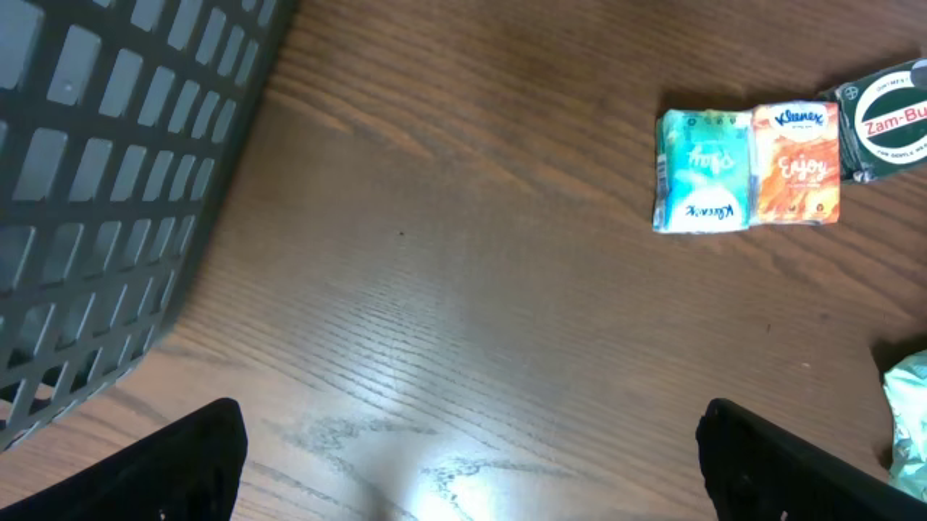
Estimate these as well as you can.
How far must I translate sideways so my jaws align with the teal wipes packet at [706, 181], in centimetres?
Right: 14.4 cm.
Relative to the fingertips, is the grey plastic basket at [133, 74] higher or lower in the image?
Higher.
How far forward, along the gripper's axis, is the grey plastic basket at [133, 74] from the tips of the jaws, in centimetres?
Around 12.6 cm.
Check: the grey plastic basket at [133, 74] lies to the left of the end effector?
Yes.
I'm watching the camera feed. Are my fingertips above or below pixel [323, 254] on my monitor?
Below.
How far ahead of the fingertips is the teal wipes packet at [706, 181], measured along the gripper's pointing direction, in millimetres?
Around 205 mm.
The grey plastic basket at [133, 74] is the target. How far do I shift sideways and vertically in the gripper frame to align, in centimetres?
Left: 13.1 cm, up: 5.8 cm.
